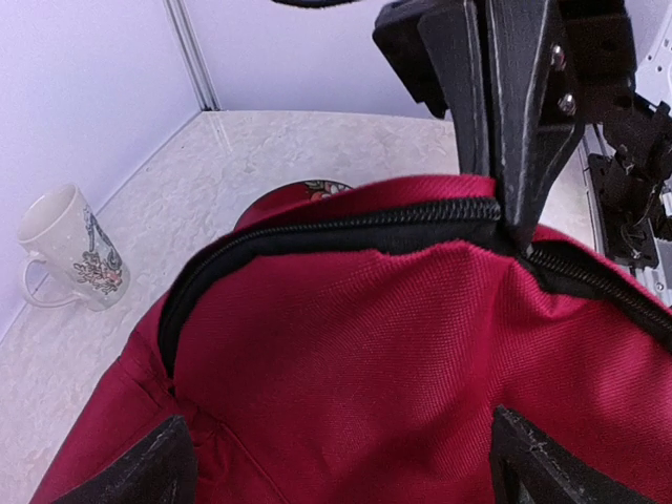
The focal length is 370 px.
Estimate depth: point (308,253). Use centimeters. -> approximately 11 cm
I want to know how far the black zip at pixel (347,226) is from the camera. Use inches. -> approximately 4 in
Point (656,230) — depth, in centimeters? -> approximately 33 cm
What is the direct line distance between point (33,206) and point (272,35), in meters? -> approximately 0.50 m
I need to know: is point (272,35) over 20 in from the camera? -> yep
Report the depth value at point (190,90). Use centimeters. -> approximately 71 cm
